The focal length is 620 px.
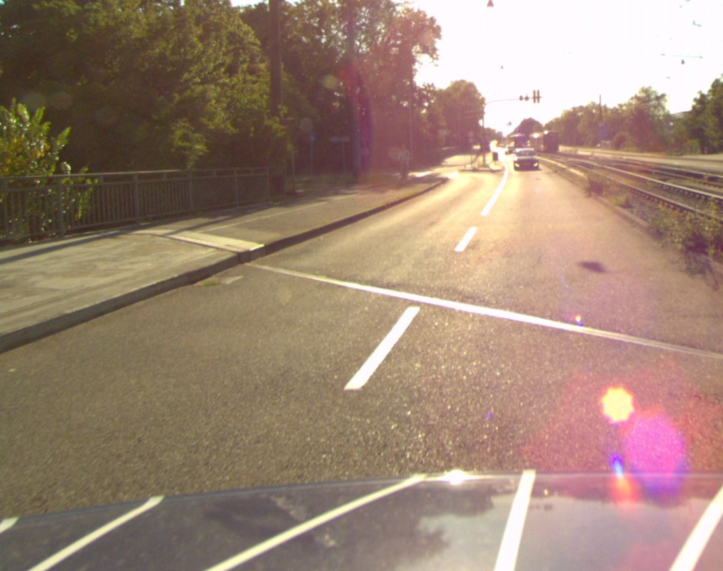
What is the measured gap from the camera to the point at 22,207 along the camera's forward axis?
1373 centimetres

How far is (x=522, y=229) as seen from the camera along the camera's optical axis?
12831 mm

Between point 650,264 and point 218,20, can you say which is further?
point 218,20

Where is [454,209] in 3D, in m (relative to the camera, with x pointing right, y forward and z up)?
(2.84, 18.59, 2.23)

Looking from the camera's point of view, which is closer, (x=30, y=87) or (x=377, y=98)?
(x=30, y=87)

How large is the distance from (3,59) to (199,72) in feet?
19.9

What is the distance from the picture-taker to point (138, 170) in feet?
60.8

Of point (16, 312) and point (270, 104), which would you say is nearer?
point (16, 312)

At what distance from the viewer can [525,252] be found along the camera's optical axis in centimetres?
1006

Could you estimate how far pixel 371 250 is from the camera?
38.9 feet

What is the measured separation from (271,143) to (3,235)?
33.0 feet

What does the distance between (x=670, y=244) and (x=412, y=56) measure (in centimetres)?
5100

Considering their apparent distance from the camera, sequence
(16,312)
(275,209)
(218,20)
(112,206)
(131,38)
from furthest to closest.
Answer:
1. (218,20)
2. (131,38)
3. (275,209)
4. (112,206)
5. (16,312)

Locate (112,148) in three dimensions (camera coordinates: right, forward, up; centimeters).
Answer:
(-652, 1916, 392)

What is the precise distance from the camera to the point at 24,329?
715cm

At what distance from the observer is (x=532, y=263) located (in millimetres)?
9245

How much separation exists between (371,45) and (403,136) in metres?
8.98

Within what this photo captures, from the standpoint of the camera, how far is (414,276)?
900 centimetres

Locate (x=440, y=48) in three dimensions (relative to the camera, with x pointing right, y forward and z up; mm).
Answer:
(8342, 63966, 25201)

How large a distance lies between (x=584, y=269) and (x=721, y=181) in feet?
61.7

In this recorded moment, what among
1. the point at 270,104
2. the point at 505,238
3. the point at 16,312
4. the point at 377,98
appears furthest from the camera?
the point at 377,98

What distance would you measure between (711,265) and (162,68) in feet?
67.8

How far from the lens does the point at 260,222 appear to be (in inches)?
649
